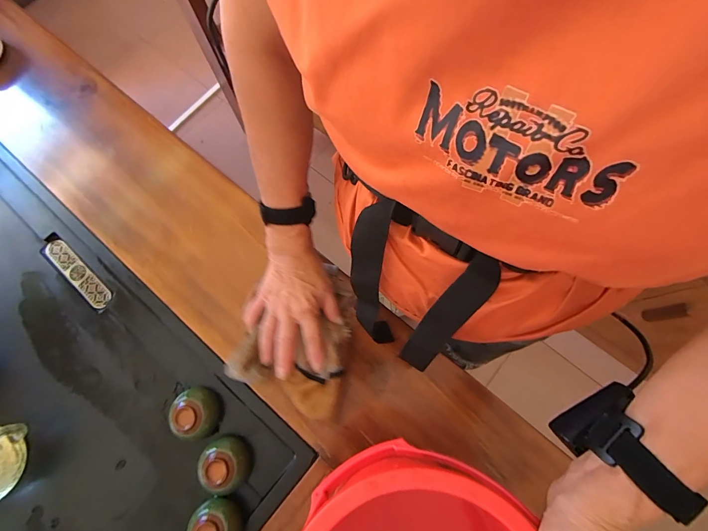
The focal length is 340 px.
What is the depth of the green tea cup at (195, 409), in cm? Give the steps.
Edges: (168, 413), (222, 413)
True size ≈ 7.1 cm
Size in the image = 222 − 168 = 54 px
Distance from the camera = focal length × true size ÷ size in the image = 340 × 7.1 ÷ 54 = 44.7 cm
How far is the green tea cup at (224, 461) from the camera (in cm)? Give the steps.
Edges: (224, 435), (224, 495)
True size ≈ 7.5 cm
Size in the image = 495 − 435 = 60 px
Distance from the camera = focal length × true size ÷ size in the image = 340 × 7.5 ÷ 60 = 42.5 cm
